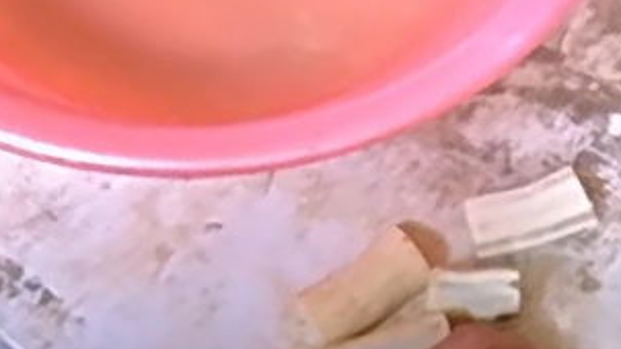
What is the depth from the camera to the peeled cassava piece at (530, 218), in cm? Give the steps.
Opposite edges: (470, 234), (588, 195)
True span parallel to the image plane: about 5.9 cm
Apparent span = sqrt((588 - 470)^2 + (234 - 195)^2) = 124 px
Focal length: about 1180 px
Distance from the camera = focal length * true span / apparent span = 1180 * 5.9 / 124 = 56.1 cm
